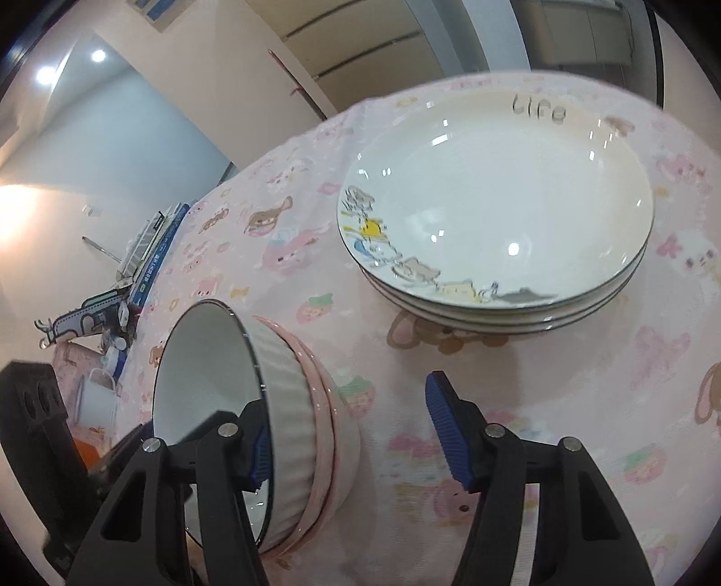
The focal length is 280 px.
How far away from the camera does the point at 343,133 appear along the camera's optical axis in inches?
13.85

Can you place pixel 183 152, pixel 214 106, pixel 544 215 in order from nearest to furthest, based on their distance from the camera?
pixel 544 215
pixel 214 106
pixel 183 152

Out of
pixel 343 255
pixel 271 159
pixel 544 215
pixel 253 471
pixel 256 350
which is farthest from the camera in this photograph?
pixel 271 159

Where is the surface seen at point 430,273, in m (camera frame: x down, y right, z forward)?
(-0.016, 0.036, 0.140)

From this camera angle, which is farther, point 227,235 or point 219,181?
point 219,181

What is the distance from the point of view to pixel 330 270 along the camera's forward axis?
0.731 ft

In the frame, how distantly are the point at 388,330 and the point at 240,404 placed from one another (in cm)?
10.1

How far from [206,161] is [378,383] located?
3.629 meters

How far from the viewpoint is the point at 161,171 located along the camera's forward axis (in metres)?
2.118

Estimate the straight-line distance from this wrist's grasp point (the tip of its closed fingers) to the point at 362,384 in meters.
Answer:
0.037

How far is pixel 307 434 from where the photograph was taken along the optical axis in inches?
3.39

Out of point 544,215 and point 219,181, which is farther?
point 219,181

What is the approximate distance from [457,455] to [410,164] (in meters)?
0.209

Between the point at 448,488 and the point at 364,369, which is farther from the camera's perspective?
the point at 364,369

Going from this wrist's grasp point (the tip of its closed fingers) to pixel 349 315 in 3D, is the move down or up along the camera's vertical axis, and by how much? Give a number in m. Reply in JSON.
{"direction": "up", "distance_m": 0.029}

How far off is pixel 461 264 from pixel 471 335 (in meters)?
0.046

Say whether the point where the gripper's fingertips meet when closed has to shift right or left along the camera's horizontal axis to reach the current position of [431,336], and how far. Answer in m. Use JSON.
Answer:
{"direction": "right", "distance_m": 0.040}

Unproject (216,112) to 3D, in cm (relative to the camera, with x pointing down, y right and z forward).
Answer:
(-123.1, -92.6, 127.8)

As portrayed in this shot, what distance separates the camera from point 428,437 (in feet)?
0.430

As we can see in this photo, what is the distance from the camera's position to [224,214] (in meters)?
0.430

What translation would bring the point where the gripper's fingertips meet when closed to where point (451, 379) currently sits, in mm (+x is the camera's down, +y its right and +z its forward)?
(4, 48, 11)

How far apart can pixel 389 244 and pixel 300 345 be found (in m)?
0.084

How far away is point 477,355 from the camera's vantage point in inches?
5.47

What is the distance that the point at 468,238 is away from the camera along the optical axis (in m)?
0.169

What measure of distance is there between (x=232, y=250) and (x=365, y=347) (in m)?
0.257

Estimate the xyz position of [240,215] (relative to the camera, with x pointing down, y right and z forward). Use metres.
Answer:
(-0.136, -0.184, 0.382)

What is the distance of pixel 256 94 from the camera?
3.988ft
